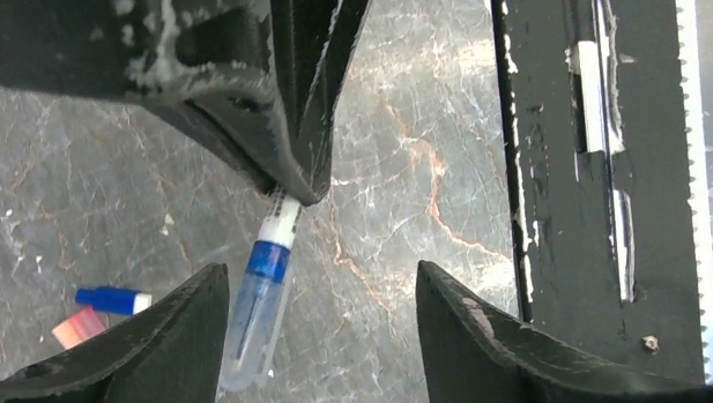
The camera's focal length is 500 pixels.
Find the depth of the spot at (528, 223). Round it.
Depth: 13 in.
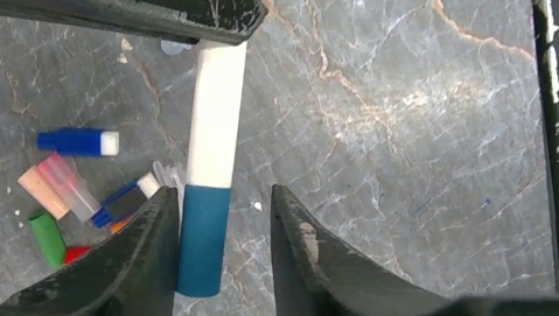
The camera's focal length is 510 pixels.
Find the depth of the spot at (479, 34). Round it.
Depth: 11 in.
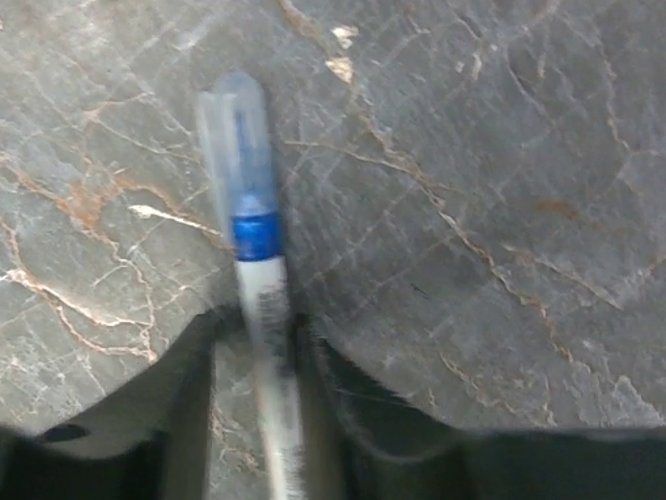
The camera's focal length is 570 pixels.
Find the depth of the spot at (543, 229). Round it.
Depth: 6 in.
